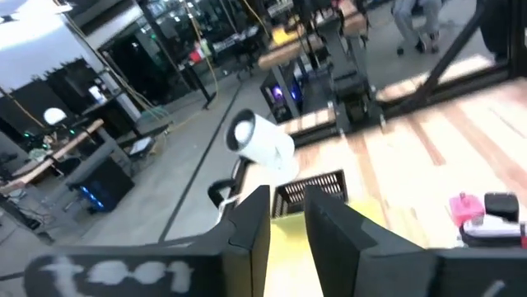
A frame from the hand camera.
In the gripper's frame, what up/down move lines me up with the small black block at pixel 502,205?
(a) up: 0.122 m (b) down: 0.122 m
b

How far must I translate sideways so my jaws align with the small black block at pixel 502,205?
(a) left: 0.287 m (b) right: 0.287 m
b

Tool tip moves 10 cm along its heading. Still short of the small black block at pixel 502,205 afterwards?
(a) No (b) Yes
b

